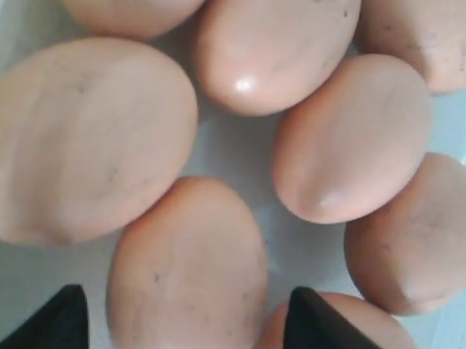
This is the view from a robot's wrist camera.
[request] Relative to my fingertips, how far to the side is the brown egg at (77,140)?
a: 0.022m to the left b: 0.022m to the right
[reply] a: 0.022m to the left
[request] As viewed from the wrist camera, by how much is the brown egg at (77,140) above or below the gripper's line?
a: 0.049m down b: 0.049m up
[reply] b: 0.049m up
